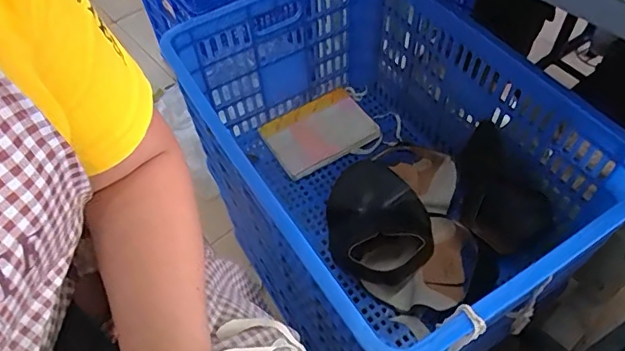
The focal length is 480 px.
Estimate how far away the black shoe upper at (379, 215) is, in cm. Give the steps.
Opposite edges: (379, 162), (379, 284)
Physical span ≈ 20.7 cm
Span in pixels = 284 − 162 = 122 px
Distance from the camera = focal length × physical span / span in pixels = 480 × 20.7 / 122 = 81.4 cm
